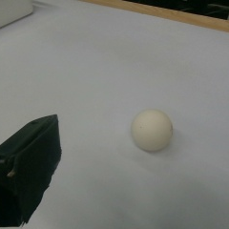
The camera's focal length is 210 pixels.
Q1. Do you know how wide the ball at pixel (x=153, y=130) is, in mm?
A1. The ball at pixel (x=153, y=130): about 39 mm.

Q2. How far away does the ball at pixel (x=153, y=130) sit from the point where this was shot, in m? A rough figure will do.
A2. Around 0.19 m.

